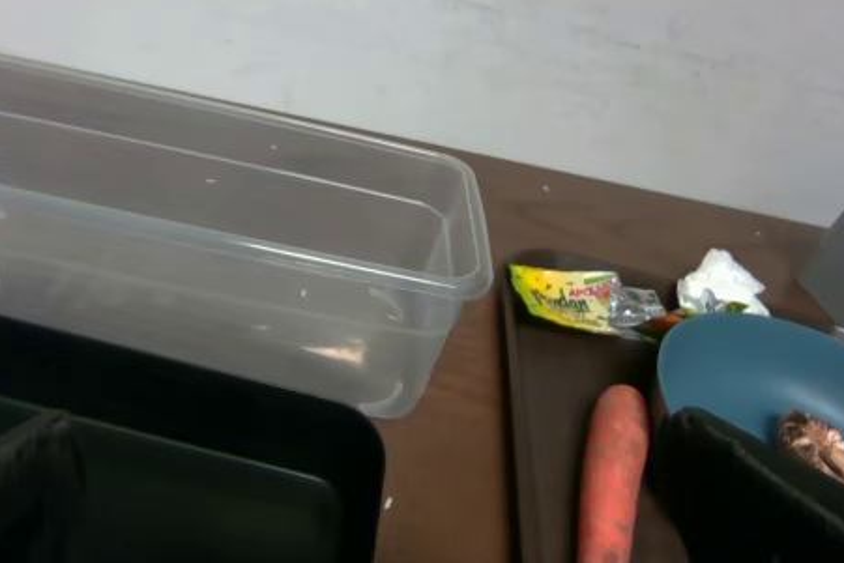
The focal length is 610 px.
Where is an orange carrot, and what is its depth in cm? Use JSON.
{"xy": [618, 440], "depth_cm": 29.5}
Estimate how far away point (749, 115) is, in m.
0.596
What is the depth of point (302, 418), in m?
0.259
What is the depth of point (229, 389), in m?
0.258
